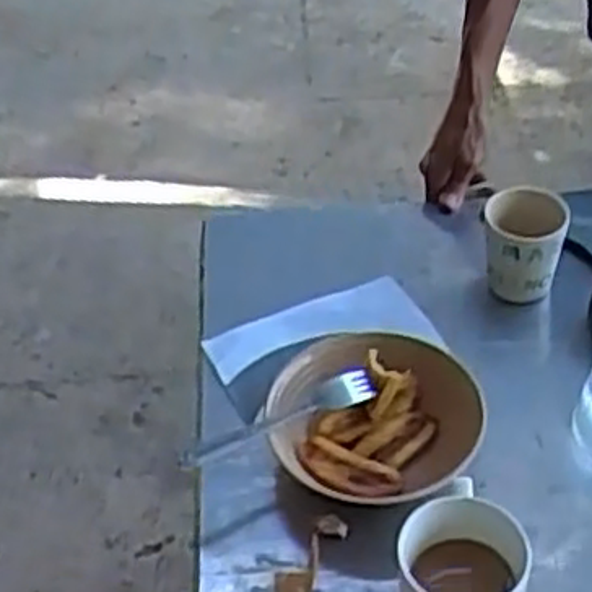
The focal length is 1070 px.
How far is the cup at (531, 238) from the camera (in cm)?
96.8
